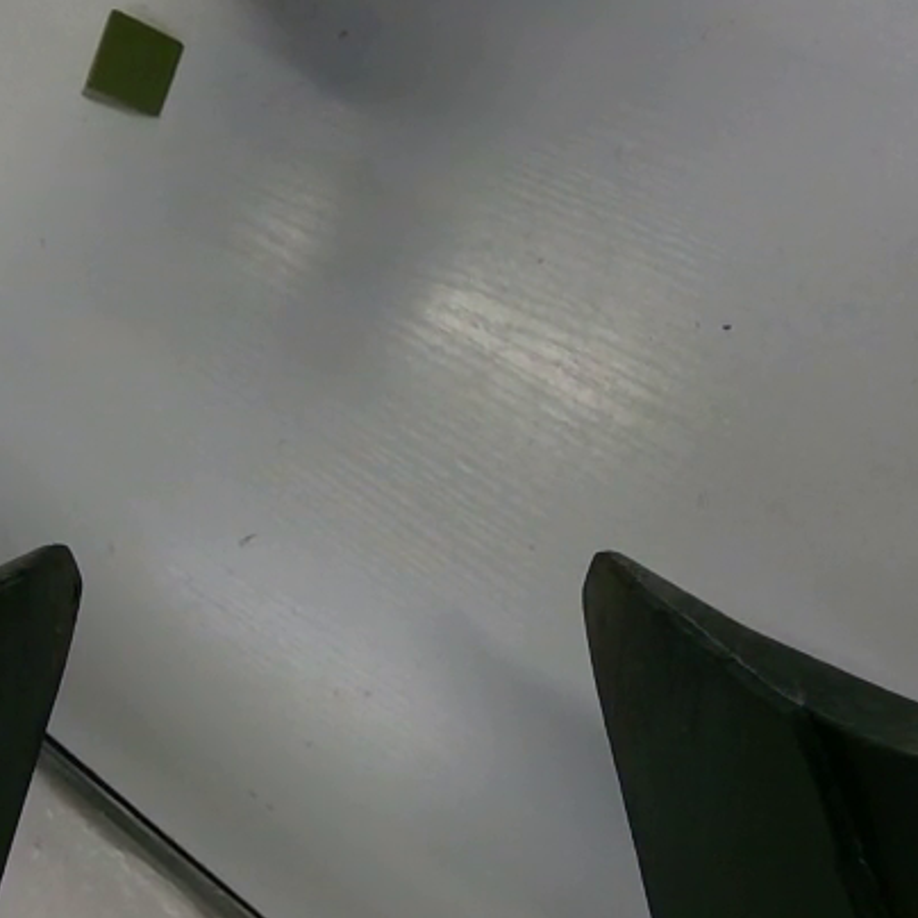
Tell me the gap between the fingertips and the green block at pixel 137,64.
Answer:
I'd put it at 25.7 cm.
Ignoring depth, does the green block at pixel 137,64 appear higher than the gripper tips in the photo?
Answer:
Yes.
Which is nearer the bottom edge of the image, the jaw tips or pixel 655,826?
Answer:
Pixel 655,826 is nearer the bottom of the image than the jaw tips.
